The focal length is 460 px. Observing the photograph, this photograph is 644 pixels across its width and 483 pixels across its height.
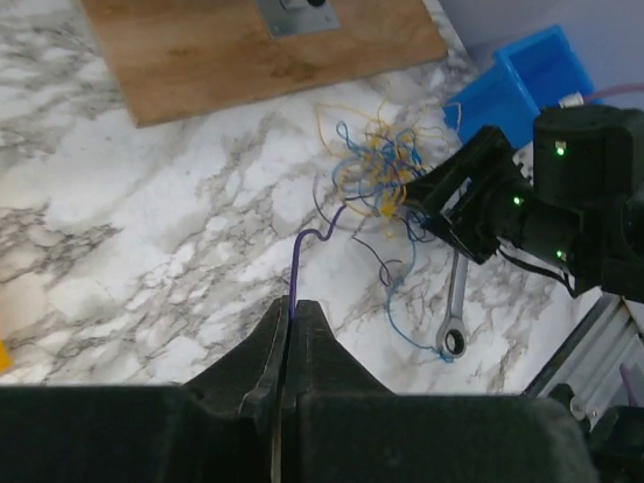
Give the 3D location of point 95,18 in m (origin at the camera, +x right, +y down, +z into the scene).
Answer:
(-0.200, -0.197, 0.402)

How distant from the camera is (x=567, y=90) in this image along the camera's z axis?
24.09 inches

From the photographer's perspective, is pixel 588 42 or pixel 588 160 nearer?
pixel 588 160

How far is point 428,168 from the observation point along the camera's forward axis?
0.573m

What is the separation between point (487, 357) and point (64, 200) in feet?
1.542

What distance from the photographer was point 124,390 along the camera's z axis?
0.111 feet

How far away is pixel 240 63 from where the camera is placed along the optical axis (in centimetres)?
46.4

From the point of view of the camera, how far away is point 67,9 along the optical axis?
15.97 inches

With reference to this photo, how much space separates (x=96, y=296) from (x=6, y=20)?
9.61 inches

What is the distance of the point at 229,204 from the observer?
0.431 m

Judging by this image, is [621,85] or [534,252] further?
[621,85]

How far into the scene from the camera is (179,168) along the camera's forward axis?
41.7 cm

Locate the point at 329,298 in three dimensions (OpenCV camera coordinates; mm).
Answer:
(7, 57, 457)

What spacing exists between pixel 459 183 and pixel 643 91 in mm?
326

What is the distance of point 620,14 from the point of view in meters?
0.551

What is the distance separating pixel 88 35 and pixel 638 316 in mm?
804

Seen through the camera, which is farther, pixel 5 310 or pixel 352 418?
pixel 5 310
